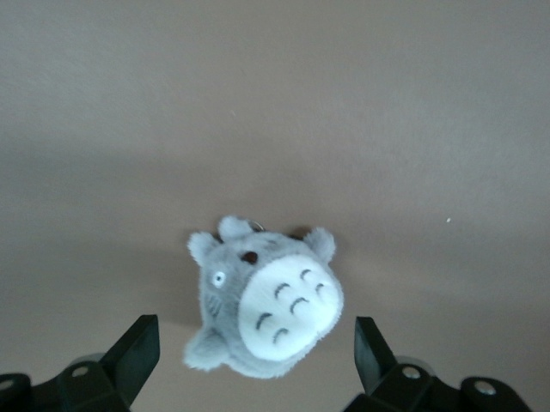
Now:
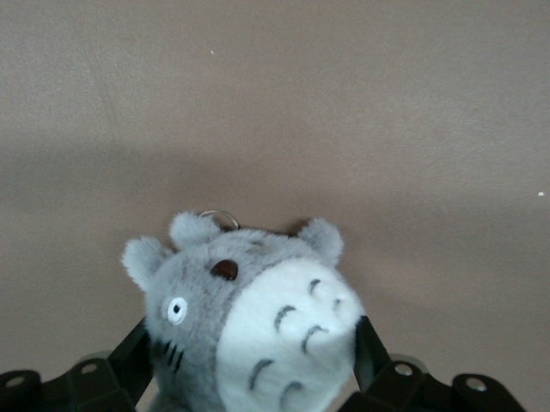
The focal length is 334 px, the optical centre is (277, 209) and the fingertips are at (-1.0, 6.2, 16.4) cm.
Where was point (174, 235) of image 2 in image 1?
[221, 232]
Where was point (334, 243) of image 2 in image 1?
[327, 246]
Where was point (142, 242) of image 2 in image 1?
[201, 235]
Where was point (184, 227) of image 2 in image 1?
[229, 228]
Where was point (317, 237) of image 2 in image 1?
[315, 241]
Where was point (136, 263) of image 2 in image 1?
[196, 248]
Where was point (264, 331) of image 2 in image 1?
[268, 296]
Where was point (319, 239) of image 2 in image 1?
[316, 242]
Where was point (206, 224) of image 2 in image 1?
[243, 226]
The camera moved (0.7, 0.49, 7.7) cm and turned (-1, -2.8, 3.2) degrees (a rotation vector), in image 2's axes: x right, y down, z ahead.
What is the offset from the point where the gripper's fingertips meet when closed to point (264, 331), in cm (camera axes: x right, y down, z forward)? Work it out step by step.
Match in image 1: (268, 296)
Lens distortion: small
Corrected for the turn = (268, 296) rotated by (1, 2.8, -3.2) degrees = (289, 290)
Disparity in y = 290 − 331 = -41 px
Pixels from centre = 290 − 209 = 81 px
Depth = (focal length × move down − pixels from centre × move ahead) / disparity = (334 × 0.49 − 81 × 7.7) / (-41) = (163.66 − 623.7) / (-41) = -460.04 / (-41) = 11.2 cm
Right of the camera = (x − centre x) × depth / focal length = (264 − 277) × 11.2 / 334 = -0.4 cm
Down from the camera = (y − centre y) × depth / focal length = (331 − 209) × 11.2 / 334 = 4.1 cm
From the fingertips = (right, down, depth) − fingertips = (-0.4, 4.1, 11.2) − (-1.0, 6.2, 16.4) = (0.6, -2.1, -5.2) cm
Would closing now pinch that exact spot? no
